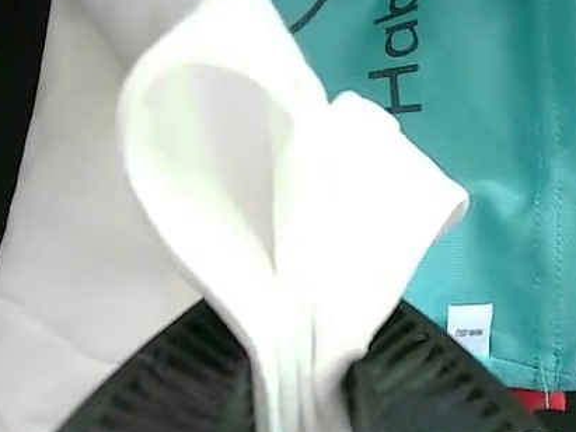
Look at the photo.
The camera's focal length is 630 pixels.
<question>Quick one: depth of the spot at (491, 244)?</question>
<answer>20 centimetres</answer>
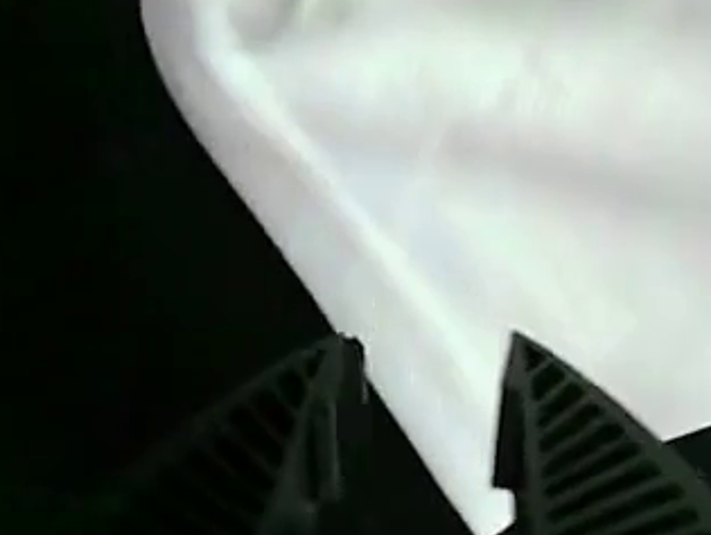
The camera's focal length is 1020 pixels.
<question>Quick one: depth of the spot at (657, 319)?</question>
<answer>19 centimetres</answer>
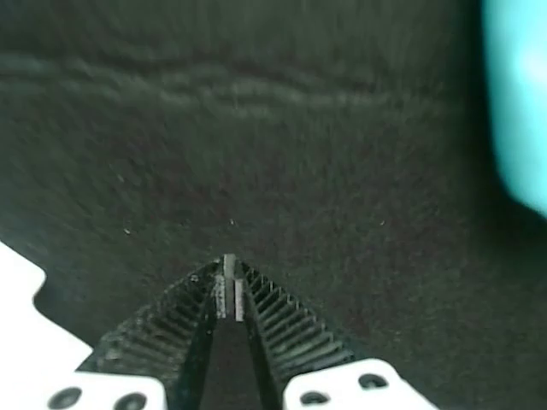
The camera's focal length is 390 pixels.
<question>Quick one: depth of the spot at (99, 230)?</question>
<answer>15 centimetres</answer>
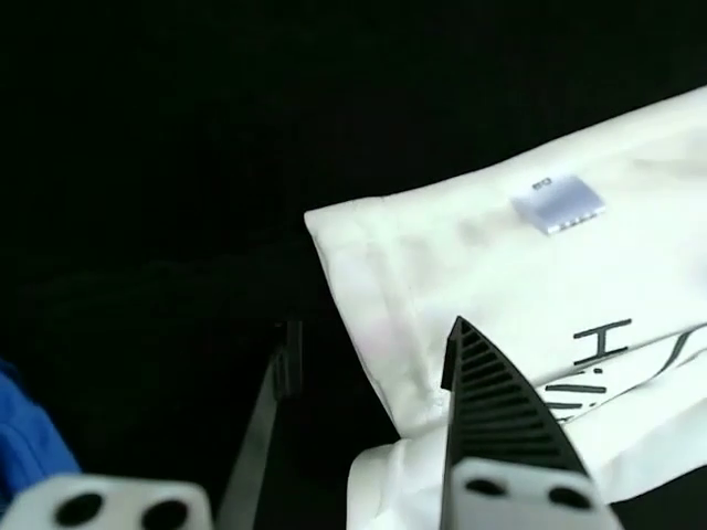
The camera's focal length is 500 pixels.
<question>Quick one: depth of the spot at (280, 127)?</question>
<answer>15 centimetres</answer>
